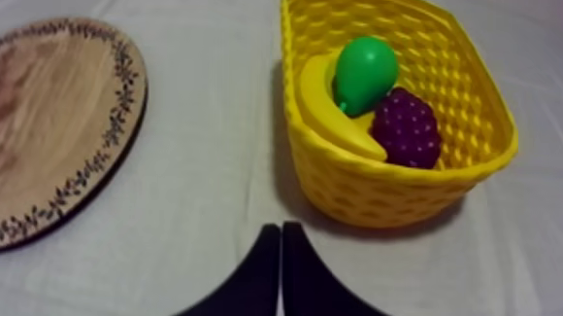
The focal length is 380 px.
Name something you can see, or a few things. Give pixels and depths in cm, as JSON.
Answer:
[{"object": "basket", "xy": [397, 194], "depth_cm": 22.8}, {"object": "green pear", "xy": [366, 71], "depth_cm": 33.5}, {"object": "banana", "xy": [333, 112], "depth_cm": 32.1}]

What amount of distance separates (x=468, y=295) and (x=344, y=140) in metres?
0.166

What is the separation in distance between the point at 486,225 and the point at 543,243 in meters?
0.072

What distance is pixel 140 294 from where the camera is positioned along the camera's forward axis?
0.805ft

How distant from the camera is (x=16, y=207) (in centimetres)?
25.9

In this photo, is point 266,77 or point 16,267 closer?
point 16,267

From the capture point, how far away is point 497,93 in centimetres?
26.5

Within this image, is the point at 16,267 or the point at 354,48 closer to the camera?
the point at 16,267

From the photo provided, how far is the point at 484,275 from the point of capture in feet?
0.915

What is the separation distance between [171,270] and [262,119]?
0.162m

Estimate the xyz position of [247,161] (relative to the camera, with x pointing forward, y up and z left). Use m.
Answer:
(0.321, -0.003, 0.029)

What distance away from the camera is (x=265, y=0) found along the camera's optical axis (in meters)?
0.467

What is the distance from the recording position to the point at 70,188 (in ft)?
0.895

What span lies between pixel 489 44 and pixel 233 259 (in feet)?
1.579

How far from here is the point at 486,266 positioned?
284mm

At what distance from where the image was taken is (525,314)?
258mm

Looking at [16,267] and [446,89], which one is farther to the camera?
[446,89]

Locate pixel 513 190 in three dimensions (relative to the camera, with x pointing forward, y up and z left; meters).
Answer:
(0.335, -0.034, -0.238)
